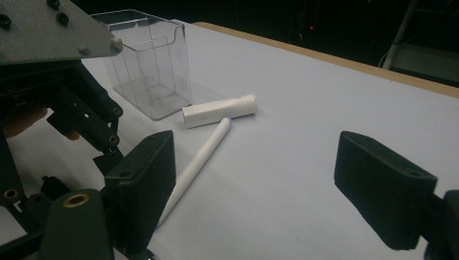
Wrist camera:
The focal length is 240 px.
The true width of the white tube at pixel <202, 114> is 2.0 cm.
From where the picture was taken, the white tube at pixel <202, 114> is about 27.0 cm away.
